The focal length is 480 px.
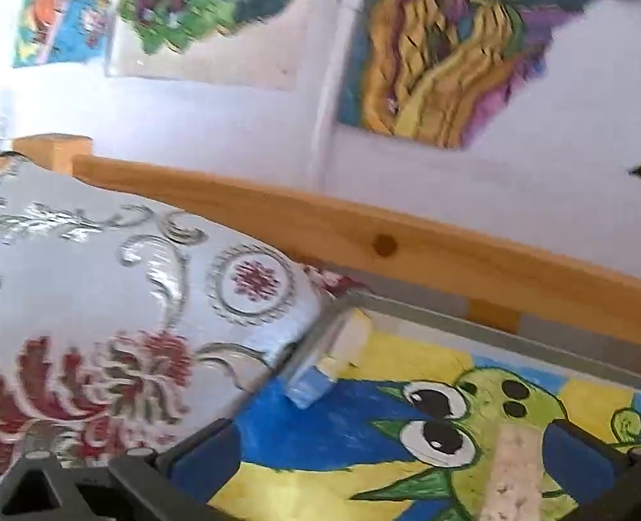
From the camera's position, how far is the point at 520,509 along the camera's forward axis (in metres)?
0.23

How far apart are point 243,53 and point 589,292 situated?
0.42 m

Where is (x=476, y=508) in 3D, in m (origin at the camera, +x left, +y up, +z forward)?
(-0.096, -0.158, 0.259)

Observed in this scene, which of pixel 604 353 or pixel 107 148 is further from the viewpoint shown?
pixel 107 148

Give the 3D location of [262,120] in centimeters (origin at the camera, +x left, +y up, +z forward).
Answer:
(6.5, 14.9, 48.7)

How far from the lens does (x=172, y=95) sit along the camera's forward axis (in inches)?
20.22

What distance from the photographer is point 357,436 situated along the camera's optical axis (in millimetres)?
313

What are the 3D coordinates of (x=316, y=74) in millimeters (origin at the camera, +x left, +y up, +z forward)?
(8, 189, 456)

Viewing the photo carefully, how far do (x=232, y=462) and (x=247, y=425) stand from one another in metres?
0.16

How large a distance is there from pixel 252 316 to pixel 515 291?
0.22m

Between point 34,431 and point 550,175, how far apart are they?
18.49 inches

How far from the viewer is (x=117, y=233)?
33.1 cm

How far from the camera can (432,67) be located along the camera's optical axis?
0.42m

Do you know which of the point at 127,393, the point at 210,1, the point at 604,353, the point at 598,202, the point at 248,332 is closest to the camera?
the point at 127,393

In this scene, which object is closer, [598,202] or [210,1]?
[598,202]

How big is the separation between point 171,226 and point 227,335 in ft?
0.33

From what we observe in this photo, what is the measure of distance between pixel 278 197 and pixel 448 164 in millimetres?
165

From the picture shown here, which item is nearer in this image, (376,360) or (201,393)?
(201,393)

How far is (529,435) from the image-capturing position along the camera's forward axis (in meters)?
0.28

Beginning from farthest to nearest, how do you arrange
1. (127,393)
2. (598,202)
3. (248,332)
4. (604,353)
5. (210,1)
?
(210,1), (598,202), (604,353), (248,332), (127,393)

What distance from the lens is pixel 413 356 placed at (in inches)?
15.48

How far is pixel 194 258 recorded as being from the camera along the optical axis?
13.42 inches

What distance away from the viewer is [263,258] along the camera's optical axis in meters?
0.38
